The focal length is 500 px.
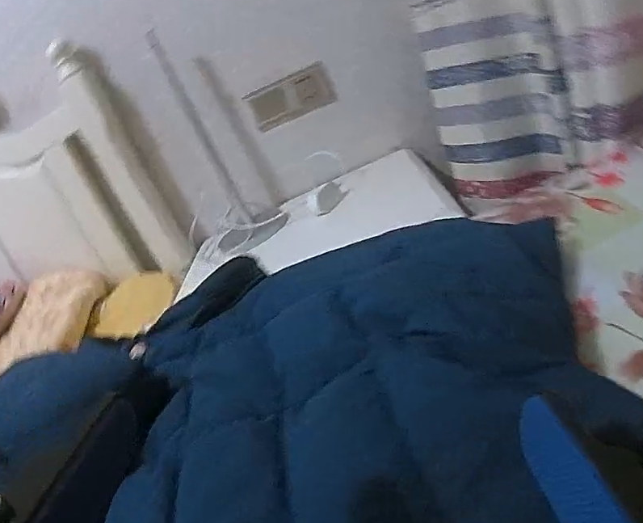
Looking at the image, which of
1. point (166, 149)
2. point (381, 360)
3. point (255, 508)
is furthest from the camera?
point (166, 149)

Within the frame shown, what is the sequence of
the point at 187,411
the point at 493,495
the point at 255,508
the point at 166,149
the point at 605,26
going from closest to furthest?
the point at 493,495 < the point at 255,508 < the point at 187,411 < the point at 605,26 < the point at 166,149

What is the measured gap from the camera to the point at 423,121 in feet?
3.304

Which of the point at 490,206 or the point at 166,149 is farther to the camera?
the point at 166,149

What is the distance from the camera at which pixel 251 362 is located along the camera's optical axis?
25.4 centimetres

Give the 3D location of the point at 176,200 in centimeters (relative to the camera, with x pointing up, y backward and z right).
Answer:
(13.4, -106.7, -32.1)

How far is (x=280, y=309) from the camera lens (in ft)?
0.980

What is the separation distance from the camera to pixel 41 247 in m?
1.066

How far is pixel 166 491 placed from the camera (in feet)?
0.633

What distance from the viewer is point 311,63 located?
95.5cm

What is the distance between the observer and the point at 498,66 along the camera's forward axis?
0.641 metres

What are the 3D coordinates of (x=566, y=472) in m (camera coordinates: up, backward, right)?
(-0.041, -0.082, 0.047)

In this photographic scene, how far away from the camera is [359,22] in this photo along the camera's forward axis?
3.013 ft

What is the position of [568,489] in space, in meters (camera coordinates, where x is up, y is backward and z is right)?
(-0.044, -0.080, 0.047)

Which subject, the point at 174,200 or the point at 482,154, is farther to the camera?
the point at 174,200

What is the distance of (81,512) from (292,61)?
0.983 meters

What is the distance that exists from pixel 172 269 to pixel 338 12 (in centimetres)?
65.2

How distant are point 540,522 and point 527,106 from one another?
2.133ft

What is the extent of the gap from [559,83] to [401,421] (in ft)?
1.557

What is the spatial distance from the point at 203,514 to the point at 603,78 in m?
0.368

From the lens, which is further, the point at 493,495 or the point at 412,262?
the point at 412,262

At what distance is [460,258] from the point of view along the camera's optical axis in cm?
23.6

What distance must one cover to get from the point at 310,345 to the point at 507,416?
109 mm
